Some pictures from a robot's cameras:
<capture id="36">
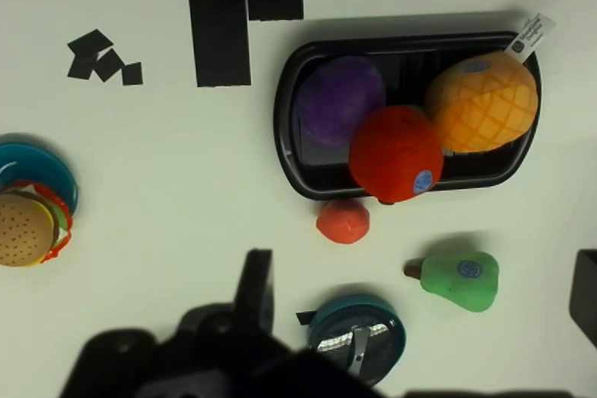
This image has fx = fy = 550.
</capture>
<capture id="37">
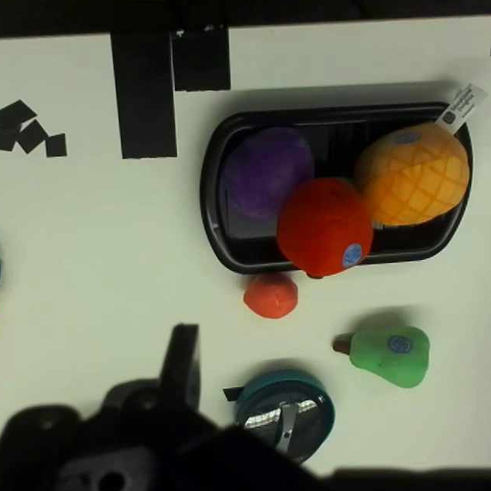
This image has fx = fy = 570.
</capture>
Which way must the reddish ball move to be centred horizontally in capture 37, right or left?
left
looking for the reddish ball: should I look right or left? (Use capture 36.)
right
